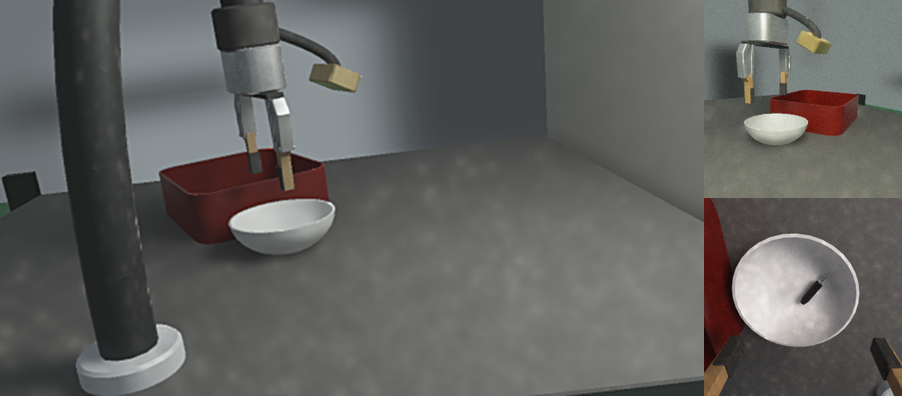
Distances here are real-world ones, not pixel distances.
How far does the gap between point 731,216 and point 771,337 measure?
0.149m

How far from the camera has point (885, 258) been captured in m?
0.189

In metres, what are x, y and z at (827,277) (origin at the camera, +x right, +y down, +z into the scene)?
(0.031, -0.025, 0.197)

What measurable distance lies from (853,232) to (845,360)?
21.1 cm

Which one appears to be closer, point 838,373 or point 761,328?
point 761,328

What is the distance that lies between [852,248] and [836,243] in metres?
0.020

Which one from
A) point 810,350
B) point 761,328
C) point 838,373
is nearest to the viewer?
point 761,328

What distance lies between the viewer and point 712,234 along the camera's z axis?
0.547 ft

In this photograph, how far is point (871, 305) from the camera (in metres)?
0.221

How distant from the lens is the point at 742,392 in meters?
0.329

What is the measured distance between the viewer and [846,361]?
0.902ft

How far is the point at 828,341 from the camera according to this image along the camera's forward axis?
0.837ft

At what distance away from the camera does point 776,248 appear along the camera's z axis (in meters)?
0.170

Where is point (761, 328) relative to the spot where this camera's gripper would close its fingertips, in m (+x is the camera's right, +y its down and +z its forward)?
(-0.057, 0.001, 0.069)

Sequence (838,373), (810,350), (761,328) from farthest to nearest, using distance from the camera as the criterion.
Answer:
(838,373)
(810,350)
(761,328)

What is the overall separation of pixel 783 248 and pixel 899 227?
0.133m

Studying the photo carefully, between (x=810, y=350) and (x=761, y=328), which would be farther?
(x=810, y=350)

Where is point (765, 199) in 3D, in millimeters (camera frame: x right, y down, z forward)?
(-39, -103, 167)

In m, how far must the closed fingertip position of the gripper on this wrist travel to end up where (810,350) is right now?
0.145

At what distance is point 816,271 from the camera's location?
19.7 centimetres

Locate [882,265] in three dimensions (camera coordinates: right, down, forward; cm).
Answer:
(10.0, -4.0, 19.3)

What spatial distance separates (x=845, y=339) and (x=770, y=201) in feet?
0.713

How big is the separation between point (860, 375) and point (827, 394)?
8.6 centimetres

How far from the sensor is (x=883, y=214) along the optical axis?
0.167 metres

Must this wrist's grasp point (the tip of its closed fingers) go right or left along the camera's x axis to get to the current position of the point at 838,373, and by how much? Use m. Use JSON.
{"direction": "right", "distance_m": 0.063}
